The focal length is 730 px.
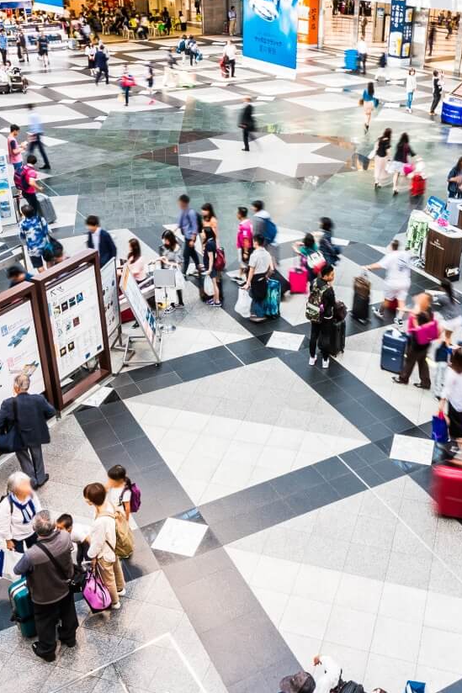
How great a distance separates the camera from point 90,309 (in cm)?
1018

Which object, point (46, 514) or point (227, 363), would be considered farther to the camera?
point (227, 363)

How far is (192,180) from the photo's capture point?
737 inches

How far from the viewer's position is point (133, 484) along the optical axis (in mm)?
7883

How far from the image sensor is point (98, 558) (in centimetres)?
676

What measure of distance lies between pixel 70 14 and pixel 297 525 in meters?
47.0

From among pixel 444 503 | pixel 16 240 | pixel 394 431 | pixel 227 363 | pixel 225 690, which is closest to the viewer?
pixel 225 690

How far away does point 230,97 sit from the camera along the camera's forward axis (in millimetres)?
28473

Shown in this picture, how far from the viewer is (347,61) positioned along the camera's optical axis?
3360cm

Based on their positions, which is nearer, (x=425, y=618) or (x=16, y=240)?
(x=425, y=618)

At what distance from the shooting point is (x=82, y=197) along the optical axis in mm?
17685

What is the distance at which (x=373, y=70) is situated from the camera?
110 ft

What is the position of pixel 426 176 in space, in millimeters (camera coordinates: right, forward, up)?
(5258, 18962, 4574)

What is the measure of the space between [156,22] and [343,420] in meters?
44.7

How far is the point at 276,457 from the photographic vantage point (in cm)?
891

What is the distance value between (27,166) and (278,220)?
261 inches

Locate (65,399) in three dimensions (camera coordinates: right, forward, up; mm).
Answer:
(-2200, 10037, -709)

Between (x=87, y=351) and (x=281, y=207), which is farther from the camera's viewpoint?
(x=281, y=207)

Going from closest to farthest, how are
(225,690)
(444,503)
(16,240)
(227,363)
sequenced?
1. (225,690)
2. (444,503)
3. (227,363)
4. (16,240)

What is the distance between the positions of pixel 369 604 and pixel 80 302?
5.46 metres

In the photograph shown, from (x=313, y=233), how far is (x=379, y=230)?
1.57 metres

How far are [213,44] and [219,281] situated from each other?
114ft

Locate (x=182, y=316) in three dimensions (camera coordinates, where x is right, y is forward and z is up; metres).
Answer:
(-0.79, 12.40, 0.52)
